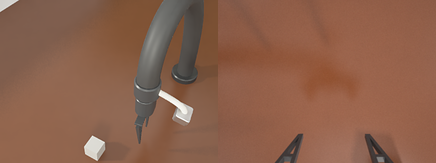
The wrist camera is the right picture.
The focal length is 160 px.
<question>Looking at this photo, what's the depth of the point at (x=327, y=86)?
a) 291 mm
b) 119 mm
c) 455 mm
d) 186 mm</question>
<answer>d</answer>
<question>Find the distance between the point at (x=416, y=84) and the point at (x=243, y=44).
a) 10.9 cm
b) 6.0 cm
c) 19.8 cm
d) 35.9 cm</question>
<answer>c</answer>
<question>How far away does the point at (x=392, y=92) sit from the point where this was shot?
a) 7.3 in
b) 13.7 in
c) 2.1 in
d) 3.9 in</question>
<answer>a</answer>
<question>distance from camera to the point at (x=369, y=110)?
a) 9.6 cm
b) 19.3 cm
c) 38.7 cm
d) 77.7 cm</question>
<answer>b</answer>
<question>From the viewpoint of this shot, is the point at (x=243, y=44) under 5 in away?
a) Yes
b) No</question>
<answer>b</answer>
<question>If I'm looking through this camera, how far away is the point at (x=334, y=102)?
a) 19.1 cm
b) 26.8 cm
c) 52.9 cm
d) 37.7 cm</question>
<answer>a</answer>
